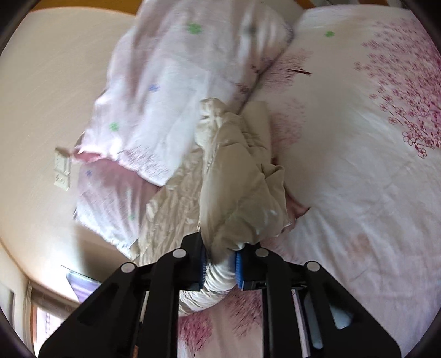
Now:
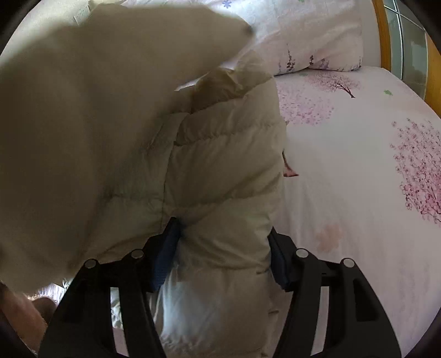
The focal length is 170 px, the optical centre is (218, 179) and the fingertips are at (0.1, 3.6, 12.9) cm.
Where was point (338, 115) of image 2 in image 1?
[310, 108]
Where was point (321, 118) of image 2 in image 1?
[299, 127]
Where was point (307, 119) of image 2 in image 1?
[289, 139]
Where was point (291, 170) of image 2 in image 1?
[302, 206]
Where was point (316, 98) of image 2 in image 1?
[283, 106]
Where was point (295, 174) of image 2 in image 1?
[308, 208]
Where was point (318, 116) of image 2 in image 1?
[296, 128]
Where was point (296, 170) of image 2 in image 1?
[308, 202]
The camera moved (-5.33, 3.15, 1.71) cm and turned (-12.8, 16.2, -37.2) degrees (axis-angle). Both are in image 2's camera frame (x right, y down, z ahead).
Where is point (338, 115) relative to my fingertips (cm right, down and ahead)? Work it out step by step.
In image 1: (310, 108)
Lens distortion: too large to triangulate
Depth by eye ≈ 17.2 cm
Right of the camera ≈ 15.8 cm
Down from the camera ≈ -8.5 cm
Offset = (right, down, depth) − fingertips = (15.8, -8.5, 17.2) − (0.1, 3.6, 12.9) = (15.7, -12.1, 4.3) cm
Would the fingertips close on that exact spot? no
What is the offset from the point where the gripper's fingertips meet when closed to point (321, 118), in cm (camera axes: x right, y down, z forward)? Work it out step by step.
In image 1: (299, 127)
Lens distortion: too large to triangulate
Depth by eye ≈ 17.9 cm
Right of the camera ≈ 13.2 cm
Down from the camera ≈ -7.8 cm
Offset = (right, down, depth) − fingertips = (13.2, -7.8, 17.9) − (0.1, 3.6, 12.9) = (13.1, -11.4, 5.0) cm
Would the fingertips close on that exact spot? no
